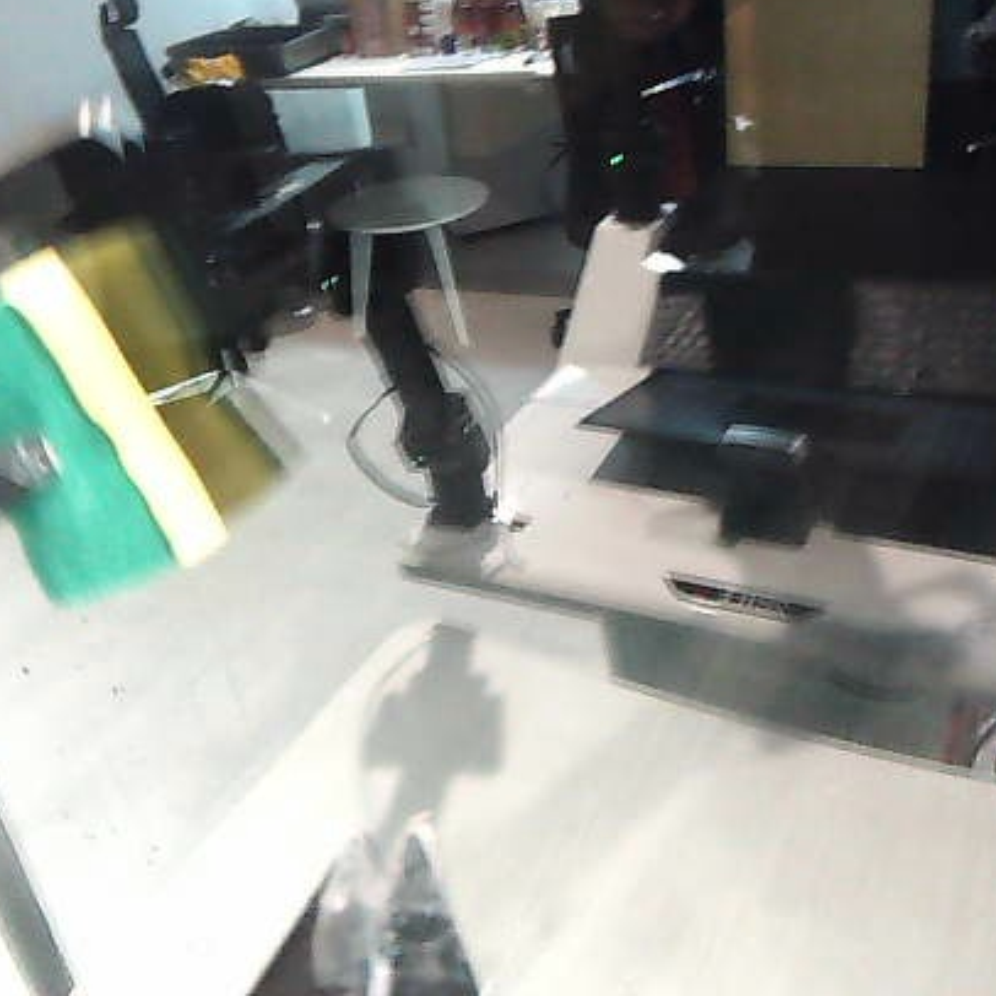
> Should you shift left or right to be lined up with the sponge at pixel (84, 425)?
left
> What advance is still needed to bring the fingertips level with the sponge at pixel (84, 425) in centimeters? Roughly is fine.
24 cm
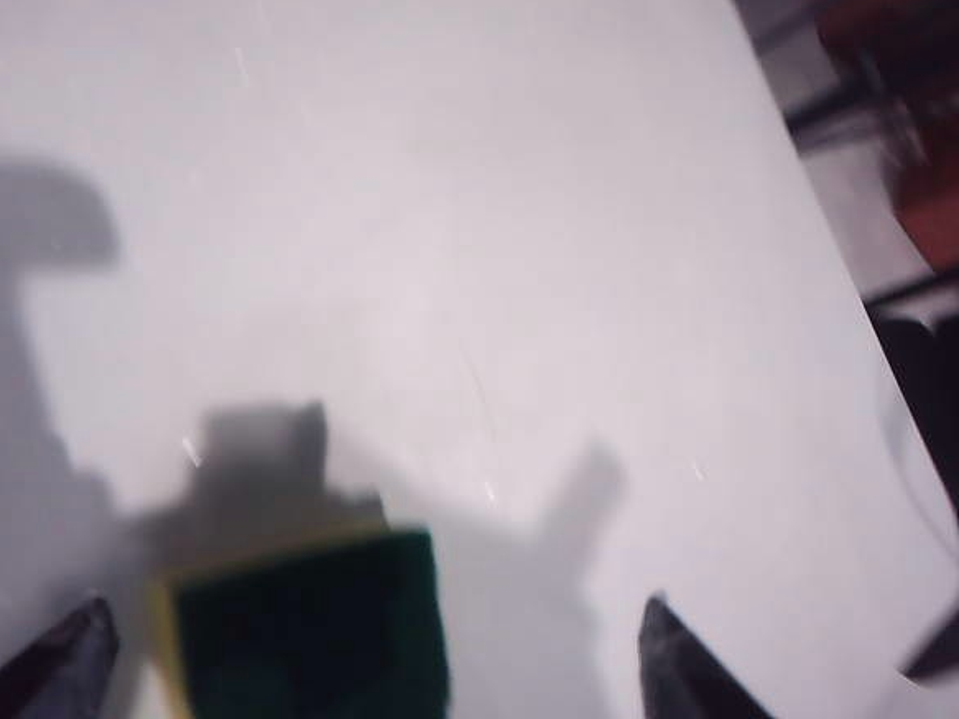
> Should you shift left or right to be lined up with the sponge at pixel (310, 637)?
left
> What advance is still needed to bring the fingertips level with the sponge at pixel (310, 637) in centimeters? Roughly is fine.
5 cm
